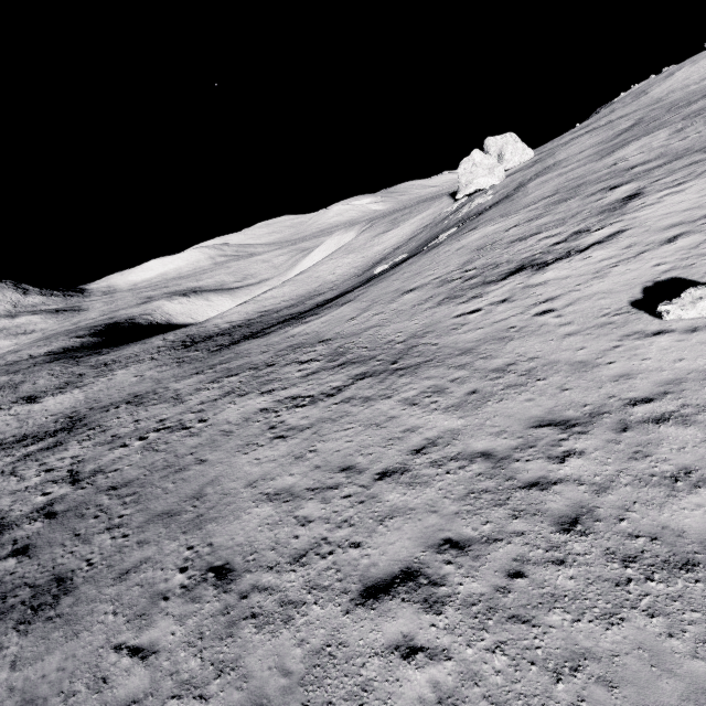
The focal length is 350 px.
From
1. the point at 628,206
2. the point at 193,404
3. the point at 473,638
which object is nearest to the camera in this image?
the point at 473,638

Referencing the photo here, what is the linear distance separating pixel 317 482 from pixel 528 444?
596 centimetres

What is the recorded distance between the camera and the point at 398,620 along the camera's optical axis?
631 cm

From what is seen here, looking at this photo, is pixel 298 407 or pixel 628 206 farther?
pixel 628 206

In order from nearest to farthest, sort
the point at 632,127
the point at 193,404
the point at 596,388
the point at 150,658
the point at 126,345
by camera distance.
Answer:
1. the point at 150,658
2. the point at 596,388
3. the point at 193,404
4. the point at 632,127
5. the point at 126,345

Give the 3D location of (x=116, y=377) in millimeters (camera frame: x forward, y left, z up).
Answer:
(42594, 28551, -2995)

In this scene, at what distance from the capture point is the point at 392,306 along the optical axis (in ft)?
74.6

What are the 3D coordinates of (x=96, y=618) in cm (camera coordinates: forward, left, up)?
(902, 656, -678)

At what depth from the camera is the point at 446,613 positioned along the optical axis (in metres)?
6.10

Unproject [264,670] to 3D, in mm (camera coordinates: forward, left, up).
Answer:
(6441, 1620, -5787)

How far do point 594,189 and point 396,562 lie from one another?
26605 millimetres

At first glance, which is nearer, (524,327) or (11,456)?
(524,327)

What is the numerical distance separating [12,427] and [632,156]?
59.6 metres

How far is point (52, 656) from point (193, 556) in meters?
3.46

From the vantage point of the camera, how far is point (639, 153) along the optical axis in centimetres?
2556

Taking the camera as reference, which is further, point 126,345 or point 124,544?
point 126,345

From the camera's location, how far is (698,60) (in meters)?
73.7

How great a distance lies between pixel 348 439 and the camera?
39.2 feet

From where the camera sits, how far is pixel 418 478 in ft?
29.9

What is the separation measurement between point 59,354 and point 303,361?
81.1 metres

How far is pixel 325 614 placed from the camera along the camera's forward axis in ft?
22.7

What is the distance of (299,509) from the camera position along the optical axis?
389 inches

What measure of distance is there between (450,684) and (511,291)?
14.9 metres
